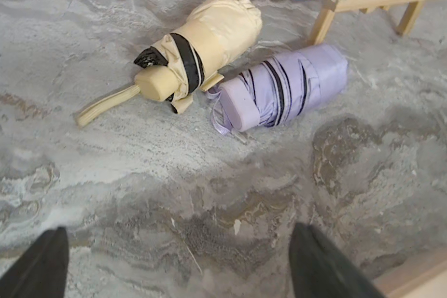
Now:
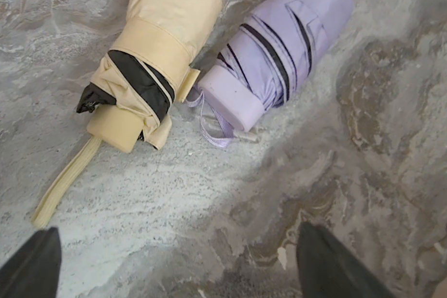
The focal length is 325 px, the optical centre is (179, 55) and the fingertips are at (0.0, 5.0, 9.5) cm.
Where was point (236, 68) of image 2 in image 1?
[250, 85]
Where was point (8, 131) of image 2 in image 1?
[78, 56]
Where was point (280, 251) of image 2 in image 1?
[236, 222]
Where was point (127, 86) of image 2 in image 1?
[178, 57]
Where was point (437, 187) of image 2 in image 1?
[363, 235]
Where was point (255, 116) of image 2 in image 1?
[252, 122]
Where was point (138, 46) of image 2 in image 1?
[193, 37]
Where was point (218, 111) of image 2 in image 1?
[226, 110]
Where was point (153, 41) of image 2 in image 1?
[204, 38]
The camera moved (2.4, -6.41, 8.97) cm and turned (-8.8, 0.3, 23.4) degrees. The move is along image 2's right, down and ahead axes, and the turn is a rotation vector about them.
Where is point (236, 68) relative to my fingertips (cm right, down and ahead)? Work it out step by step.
Same point in image 1: (250, 85)
Lens distortion: small
Without the rotation = (250, 85) rotated by (8.8, -0.3, -23.4) degrees = (245, 6)
Disparity in y = 6 - 68 = -62 px
Pixels from centre = 6 - 55 = -49 px
Depth = (focal length · move down - pixels from centre · move ahead) / disparity = (325 · (-6.41) - (-49) · 8.97) / (-62) = (-2083.25 - (-439.53)) / (-62) = -1643.72 / (-62) = 26.5 cm
Right of the camera = (x - centre x) · depth / focal length = (236 - 179) · 26.5 / 325 = 4.6 cm
Down from the camera = (y - centre y) · depth / focal length = (68 - 55) · 26.5 / 325 = 1.1 cm
Offset = (right, down, depth) - fingertips = (4.6, 1.1, 26.5) - (0.0, 5.0, 9.5) = (4.6, -3.9, 17.0) cm
Would closing now pinch that exact spot? no
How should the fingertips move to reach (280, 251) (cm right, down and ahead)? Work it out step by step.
Same point in image 1: (236, 222)
Lens distortion: small
Without the rotation = (236, 222) rotated by (8.8, -0.3, -23.4) degrees = (280, 131)
Disparity in y = 131 - 251 = -120 px
Pixels from centre = 131 - 55 = 76 px
Depth = (focal length · move down - pixels from centre · move ahead) / disparity = (325 · (-6.41) - 76 · 8.97) / (-120) = (-2083.25 - 681.72) / (-120) = -2764.97 / (-120) = 23.0 cm
Right of the camera ≈ 7.1 cm
Down from the camera ≈ 13.0 cm
Offset = (right, down, depth) - fingertips = (7.1, 13.0, 23.0) - (0.0, 5.0, 9.5) = (7.1, 8.0, 13.5) cm
Would closing now pinch that exact spot? no
